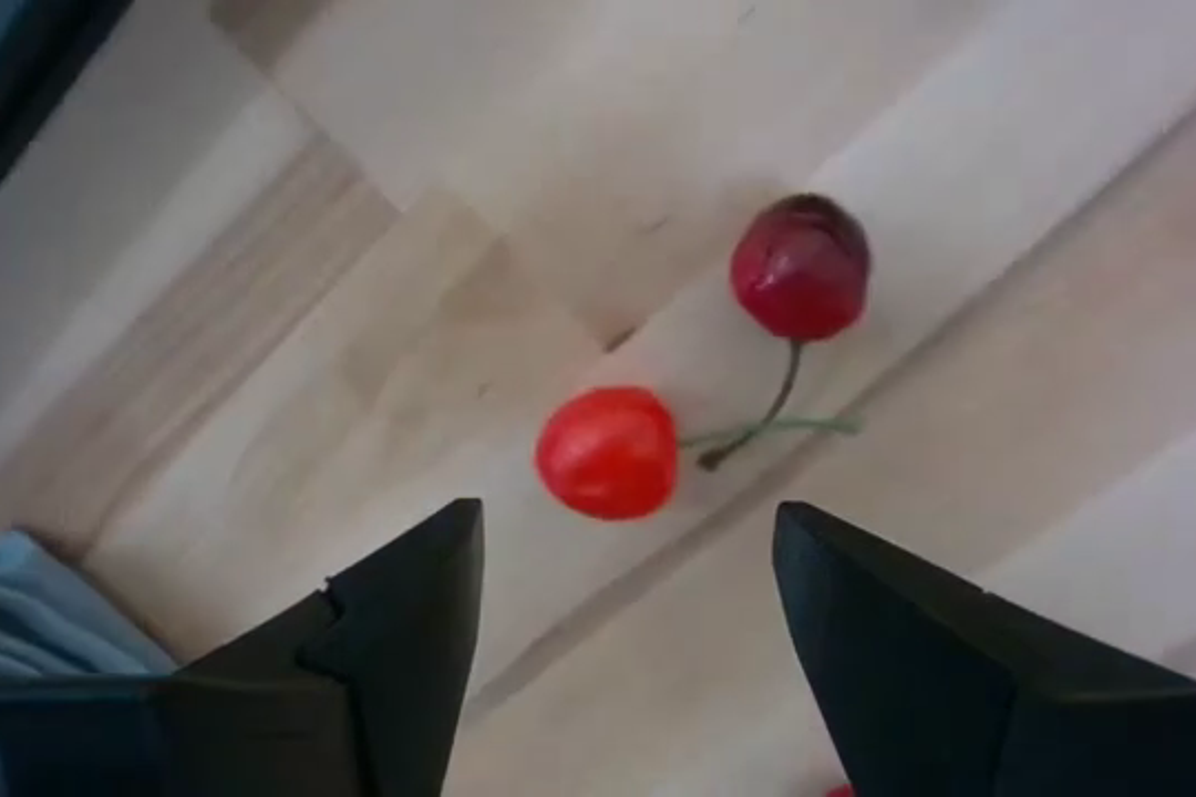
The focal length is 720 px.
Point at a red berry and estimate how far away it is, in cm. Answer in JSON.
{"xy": [607, 446], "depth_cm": 11.7}
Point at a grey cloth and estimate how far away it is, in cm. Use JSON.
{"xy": [1, 618], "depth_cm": 13.3}
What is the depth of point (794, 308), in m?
0.110
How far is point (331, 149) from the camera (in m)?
0.122
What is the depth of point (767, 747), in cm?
16.4
